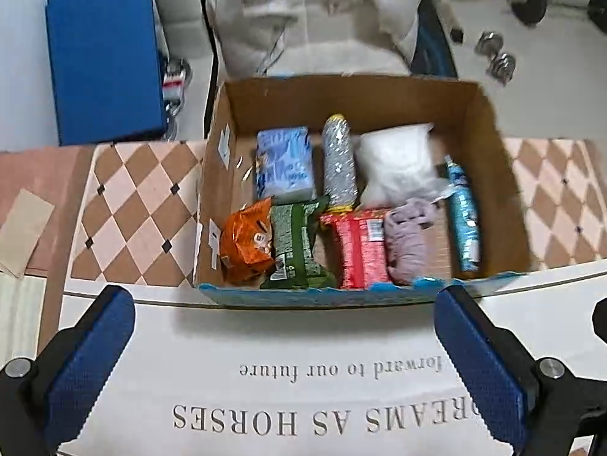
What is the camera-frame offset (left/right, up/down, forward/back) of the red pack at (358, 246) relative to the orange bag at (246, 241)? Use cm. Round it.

right 13cm, down 1cm, forward 0cm

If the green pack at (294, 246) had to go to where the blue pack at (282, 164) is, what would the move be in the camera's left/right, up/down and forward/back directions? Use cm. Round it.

left 1cm, up 9cm, forward 6cm

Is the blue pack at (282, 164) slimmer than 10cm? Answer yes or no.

yes

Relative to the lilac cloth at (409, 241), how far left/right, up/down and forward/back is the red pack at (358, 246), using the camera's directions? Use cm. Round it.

left 6cm, down 1cm, forward 1cm

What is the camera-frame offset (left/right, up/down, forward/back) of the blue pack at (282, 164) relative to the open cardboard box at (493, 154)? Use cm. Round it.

left 26cm, down 1cm, forward 5cm

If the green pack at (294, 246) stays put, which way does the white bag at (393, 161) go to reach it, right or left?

left

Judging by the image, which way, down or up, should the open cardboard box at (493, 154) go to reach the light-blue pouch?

down

